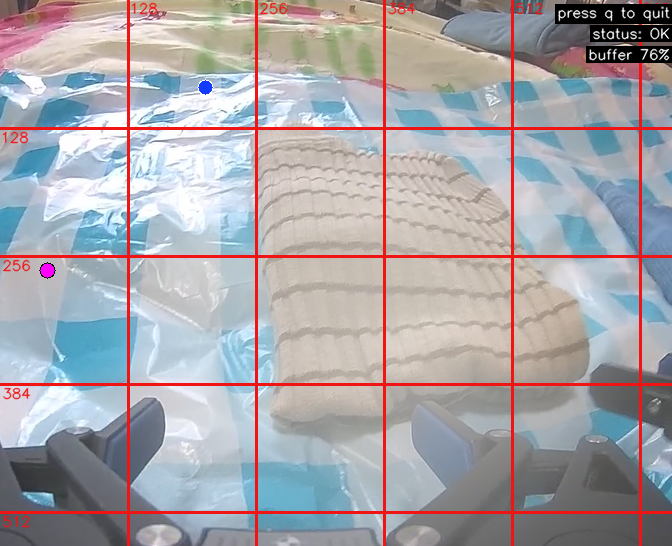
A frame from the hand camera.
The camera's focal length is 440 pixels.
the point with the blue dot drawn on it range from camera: 53.0 cm.
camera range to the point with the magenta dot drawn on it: 25.9 cm.
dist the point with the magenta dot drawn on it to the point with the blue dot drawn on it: 36.6 cm.
